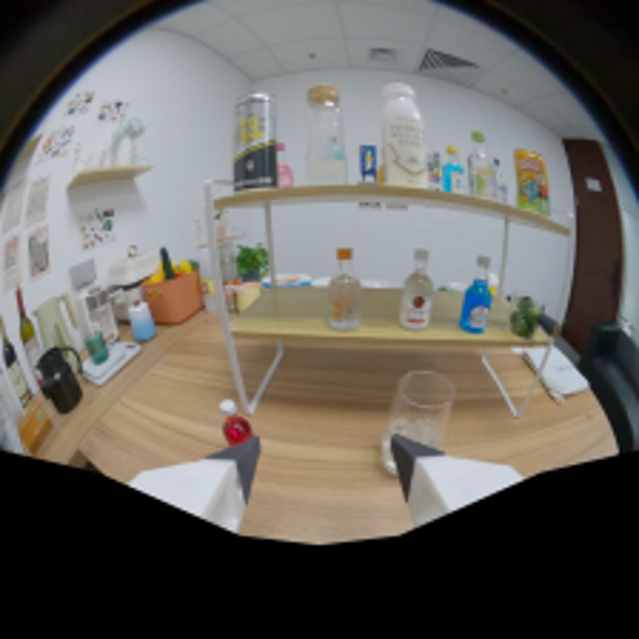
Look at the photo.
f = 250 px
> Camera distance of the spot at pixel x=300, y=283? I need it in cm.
70.7 cm
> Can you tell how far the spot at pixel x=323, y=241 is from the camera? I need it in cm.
201.3 cm
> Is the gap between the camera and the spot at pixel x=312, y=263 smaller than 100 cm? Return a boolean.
false
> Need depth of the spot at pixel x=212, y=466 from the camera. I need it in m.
0.083 m
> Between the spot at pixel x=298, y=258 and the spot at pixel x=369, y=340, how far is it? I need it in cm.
191.8 cm
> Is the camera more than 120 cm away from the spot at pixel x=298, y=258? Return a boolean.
true
